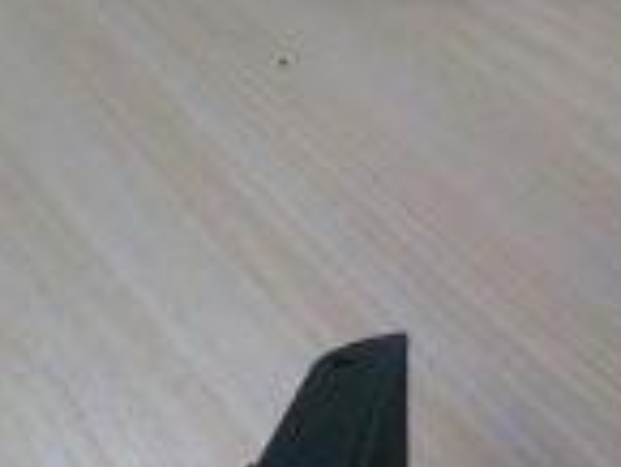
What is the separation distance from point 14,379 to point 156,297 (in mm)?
30

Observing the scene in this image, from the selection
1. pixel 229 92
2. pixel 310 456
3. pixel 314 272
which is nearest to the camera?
pixel 310 456

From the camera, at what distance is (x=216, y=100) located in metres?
0.21

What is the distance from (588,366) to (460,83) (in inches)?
2.66

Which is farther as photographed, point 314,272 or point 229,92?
point 229,92

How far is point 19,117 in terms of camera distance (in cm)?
22.3

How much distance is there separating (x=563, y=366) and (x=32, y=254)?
4.32 inches

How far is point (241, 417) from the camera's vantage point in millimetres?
164

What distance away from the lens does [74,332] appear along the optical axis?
18.6 cm

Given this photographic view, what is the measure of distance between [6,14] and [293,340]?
12.1 cm

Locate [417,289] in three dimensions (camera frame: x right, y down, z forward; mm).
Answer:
(19, 10, 167)

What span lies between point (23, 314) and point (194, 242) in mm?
36

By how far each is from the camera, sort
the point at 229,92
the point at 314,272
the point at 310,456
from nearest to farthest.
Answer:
the point at 310,456, the point at 314,272, the point at 229,92

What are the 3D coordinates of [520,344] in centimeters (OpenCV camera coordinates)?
(3.6, 1.9, 15.4)

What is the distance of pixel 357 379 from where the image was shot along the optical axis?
9.0 centimetres

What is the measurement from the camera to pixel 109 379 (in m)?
0.18

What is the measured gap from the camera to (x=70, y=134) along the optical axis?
0.705 feet

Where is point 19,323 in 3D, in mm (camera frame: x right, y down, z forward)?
(-55, 18, 192)

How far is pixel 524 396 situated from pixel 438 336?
0.063 feet

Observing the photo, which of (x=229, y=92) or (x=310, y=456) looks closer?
(x=310, y=456)

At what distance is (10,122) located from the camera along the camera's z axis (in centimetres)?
22.3

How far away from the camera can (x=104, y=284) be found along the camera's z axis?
0.19m
